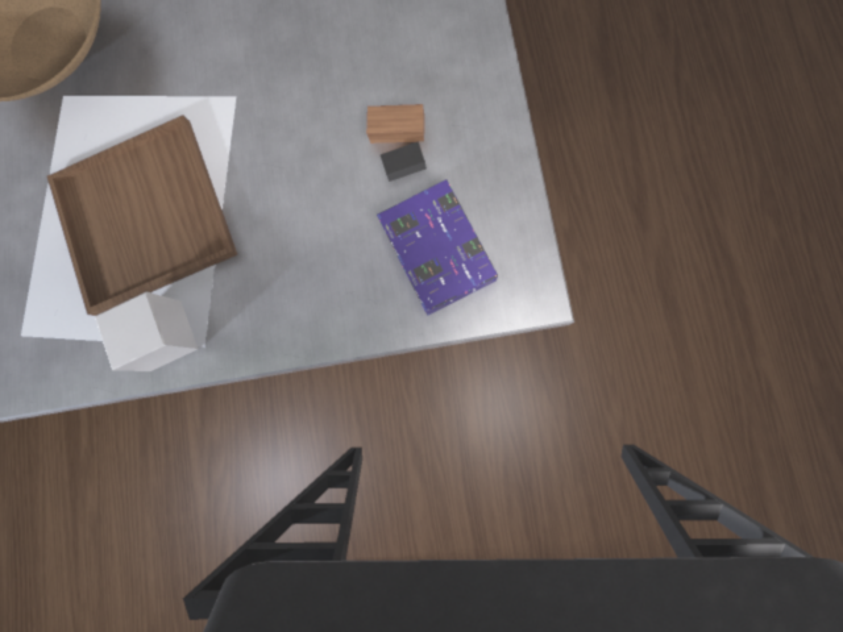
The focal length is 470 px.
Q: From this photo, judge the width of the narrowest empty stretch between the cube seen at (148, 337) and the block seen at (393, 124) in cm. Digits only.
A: 25.4
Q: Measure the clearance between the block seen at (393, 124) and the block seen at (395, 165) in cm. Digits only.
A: 0.8
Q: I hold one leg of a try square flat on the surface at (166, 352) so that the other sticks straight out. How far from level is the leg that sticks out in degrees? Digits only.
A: 1
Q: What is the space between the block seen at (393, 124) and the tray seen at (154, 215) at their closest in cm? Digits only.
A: 17.1
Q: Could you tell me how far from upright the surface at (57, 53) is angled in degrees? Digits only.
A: 90
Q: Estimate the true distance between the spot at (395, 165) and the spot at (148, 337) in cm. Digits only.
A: 28.1
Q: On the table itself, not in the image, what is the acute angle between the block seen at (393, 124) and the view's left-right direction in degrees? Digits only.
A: 1
